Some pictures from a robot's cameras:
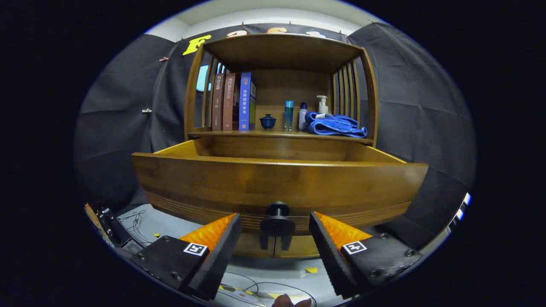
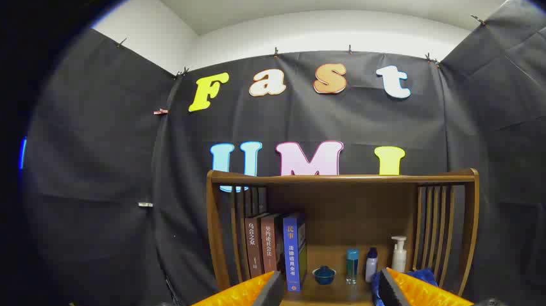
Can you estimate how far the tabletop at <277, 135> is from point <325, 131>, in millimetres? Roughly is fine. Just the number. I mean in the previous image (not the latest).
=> 141
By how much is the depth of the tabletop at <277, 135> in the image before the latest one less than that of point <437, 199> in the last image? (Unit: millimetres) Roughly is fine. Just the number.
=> 84
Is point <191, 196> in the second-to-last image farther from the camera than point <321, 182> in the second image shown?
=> Nope.
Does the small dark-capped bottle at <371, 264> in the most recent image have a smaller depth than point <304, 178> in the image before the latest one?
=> Nope.
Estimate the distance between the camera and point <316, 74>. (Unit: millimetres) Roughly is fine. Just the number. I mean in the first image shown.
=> 565
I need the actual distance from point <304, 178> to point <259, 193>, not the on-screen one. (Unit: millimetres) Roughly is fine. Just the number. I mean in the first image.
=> 57
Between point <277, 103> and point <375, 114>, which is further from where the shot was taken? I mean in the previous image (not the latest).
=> point <277, 103>
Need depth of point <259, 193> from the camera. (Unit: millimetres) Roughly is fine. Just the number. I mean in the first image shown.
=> 165
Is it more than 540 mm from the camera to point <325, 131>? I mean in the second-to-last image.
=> Nope.
